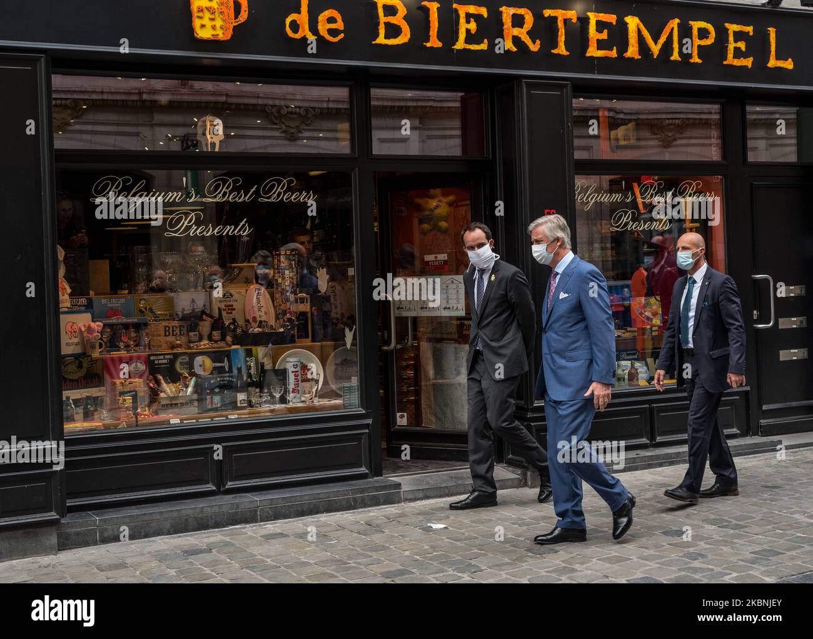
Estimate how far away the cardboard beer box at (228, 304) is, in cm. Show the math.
Edges: (227, 289), (227, 323)
True span ≈ 26.8 cm
Span in pixels = 323 − 289 = 34 px
Focal length ≈ 990 px
Depth = focal length × true span / span in pixels = 990 × 26.8 / 34 = 780.4 cm
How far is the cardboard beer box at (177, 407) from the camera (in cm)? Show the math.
Edges: (156, 407), (197, 404)
True span ≈ 31.8 cm
Span in pixels = √((197 − 156)² + (407 − 404)²) = 41 px
Depth = focal length × true span / span in pixels = 990 × 31.8 / 41 = 767.9 cm
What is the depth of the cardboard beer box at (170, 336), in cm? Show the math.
Edges: (147, 336), (188, 336)
True span ≈ 31.3 cm
Span in pixels = 188 − 147 = 41 px
Depth = focal length × true span / span in pixels = 990 × 31.3 / 41 = 755.8 cm
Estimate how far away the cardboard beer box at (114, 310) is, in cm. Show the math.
Edges: (92, 309), (135, 306)
True span ≈ 32.0 cm
Span in pixels = √((135 − 92)² + (309 − 306)²) = 43 px
Depth = focal length × true span / span in pixels = 990 × 32.0 / 43 = 736.7 cm
